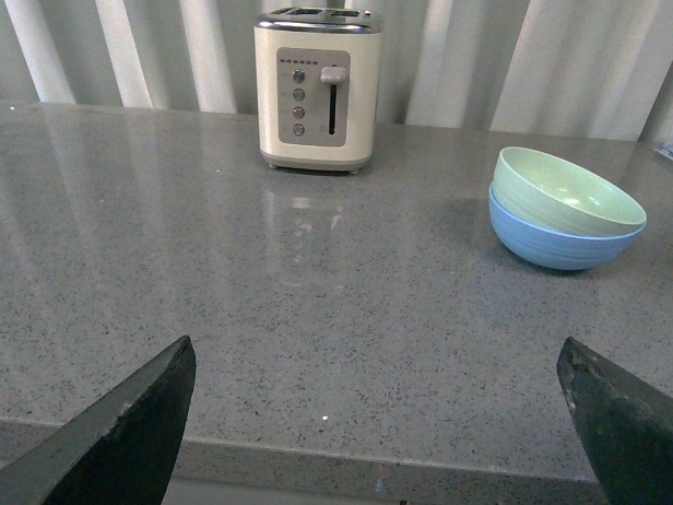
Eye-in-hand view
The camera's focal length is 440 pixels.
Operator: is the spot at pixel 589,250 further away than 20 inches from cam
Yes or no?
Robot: no
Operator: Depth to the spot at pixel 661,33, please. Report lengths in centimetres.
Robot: 69.1 centimetres from the camera.
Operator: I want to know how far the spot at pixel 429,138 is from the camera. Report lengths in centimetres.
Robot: Roughly 75.4 centimetres from the viewpoint.
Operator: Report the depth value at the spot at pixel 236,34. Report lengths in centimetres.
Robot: Maybe 76.1 centimetres.
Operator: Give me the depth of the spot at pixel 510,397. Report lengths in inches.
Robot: Estimated at 10.8 inches.
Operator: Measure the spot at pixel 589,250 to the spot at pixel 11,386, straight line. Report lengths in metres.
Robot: Close to 0.430 metres.
